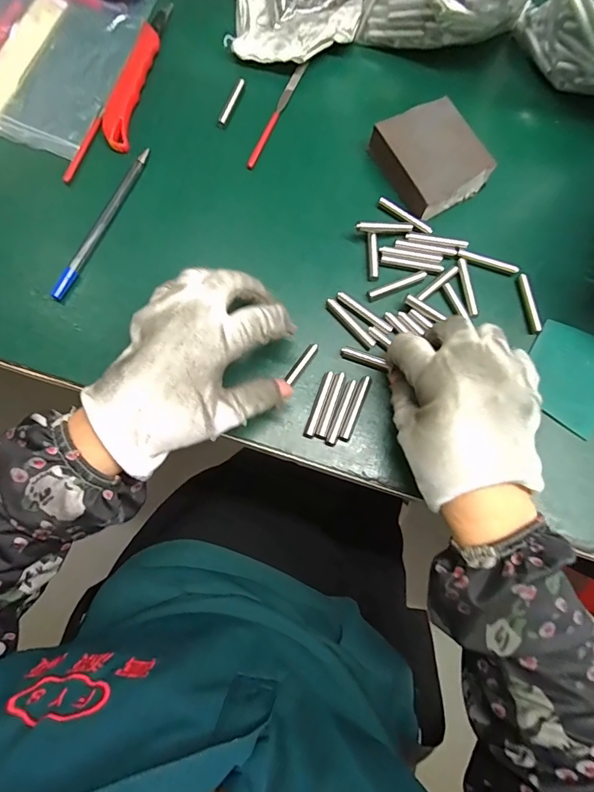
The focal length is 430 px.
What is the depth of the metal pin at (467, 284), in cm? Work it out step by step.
Edge pixels: (460, 257), (473, 317)
Real span ≈ 4.7 cm
Apparent span = √((473 - 460)² + (317 - 257)²) = 61 px
Depth = focal length × real span / apparent span = 430 × 4.7 / 61 = 33.1 cm
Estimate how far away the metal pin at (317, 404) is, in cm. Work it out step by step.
Edge pixels: (330, 371), (307, 437)
Real span ≈ 5.0 cm
Apparent span = √((330 - 307)² + (437 - 371)²) = 70 px
Depth = focal length × real span / apparent span = 430 × 5.0 / 70 = 30.7 cm
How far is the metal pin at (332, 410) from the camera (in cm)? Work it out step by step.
Edge pixels: (343, 372), (319, 438)
Real span ≈ 4.9 cm
Apparent span = √((343 - 319)² + (438 - 372)²) = 70 px
Depth = focal length × real span / apparent span = 430 × 4.9 / 70 = 30.1 cm
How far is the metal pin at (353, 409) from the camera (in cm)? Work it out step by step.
Edge pixels: (367, 375), (343, 441)
Real span ≈ 4.9 cm
Apparent span = √((367 - 343)² + (441 - 375)²) = 70 px
Depth = focal length × real span / apparent span = 430 × 4.9 / 70 = 30.1 cm
